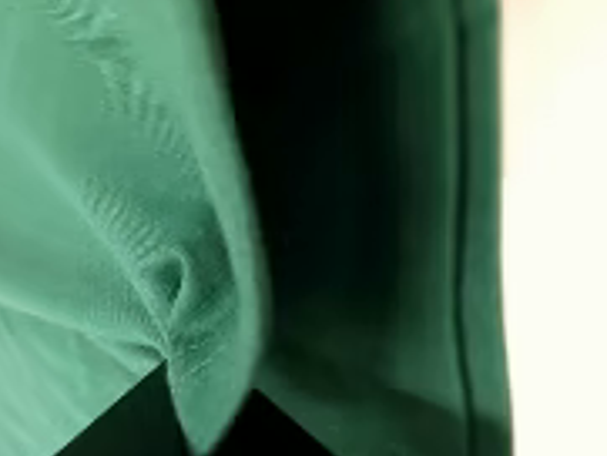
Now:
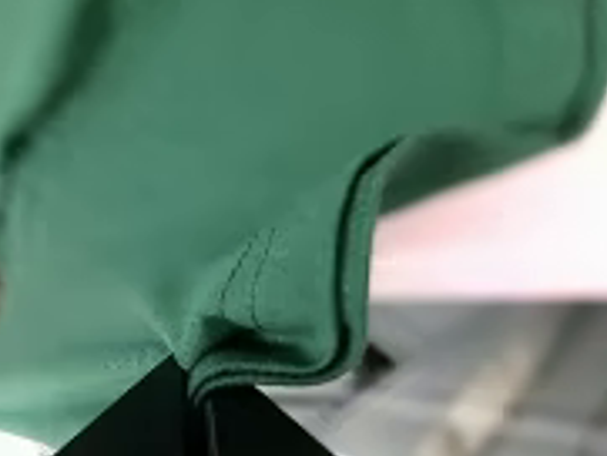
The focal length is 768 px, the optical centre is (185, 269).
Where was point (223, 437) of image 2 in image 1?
on the gripper
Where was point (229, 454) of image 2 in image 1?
on the gripper
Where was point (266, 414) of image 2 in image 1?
on the gripper
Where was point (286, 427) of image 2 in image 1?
on the gripper
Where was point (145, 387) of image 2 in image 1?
on the gripper
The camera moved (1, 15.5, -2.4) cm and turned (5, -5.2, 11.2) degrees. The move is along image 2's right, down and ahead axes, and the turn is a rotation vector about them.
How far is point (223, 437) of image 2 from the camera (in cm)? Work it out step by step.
Match in image 1: it moves with the camera, so can't triangulate
Depth by eye ≈ 12.3 cm
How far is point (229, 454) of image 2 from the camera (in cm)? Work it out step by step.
Match in image 1: it moves with the camera, so can't triangulate
Depth by eye ≈ 11.7 cm
